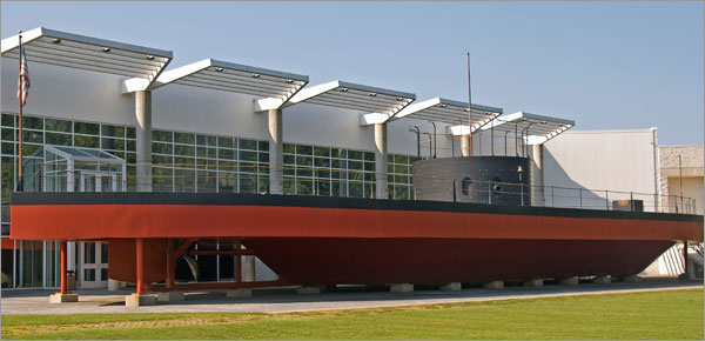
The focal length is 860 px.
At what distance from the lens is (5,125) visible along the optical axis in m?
31.7

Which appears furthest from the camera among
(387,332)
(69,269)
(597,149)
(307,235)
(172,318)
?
(597,149)

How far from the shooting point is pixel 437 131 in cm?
4794

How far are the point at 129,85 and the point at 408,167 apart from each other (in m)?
18.0

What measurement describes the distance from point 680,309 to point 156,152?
22319 mm

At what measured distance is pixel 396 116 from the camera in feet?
143

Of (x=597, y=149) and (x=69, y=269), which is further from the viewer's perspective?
(x=597, y=149)

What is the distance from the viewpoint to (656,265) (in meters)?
50.1

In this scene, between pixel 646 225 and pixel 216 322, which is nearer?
pixel 216 322

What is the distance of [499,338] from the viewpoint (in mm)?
14719

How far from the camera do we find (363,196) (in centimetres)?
2688

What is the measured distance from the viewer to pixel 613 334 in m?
15.6

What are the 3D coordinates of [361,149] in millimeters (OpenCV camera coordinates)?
(456, -1065, 44500)

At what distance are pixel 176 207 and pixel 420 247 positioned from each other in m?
8.70

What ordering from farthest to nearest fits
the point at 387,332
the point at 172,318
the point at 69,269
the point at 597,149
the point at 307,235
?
the point at 597,149
the point at 69,269
the point at 307,235
the point at 172,318
the point at 387,332

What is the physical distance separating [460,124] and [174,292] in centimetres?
2680

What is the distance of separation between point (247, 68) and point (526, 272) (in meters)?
13.6

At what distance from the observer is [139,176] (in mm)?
24281

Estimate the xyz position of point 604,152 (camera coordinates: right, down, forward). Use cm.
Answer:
(1617, -117, 5516)

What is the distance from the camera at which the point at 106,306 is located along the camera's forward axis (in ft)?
75.2

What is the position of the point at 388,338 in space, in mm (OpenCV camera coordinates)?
(617, 2881, 14789)

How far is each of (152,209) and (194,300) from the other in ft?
10.9

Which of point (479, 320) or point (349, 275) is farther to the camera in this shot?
point (349, 275)
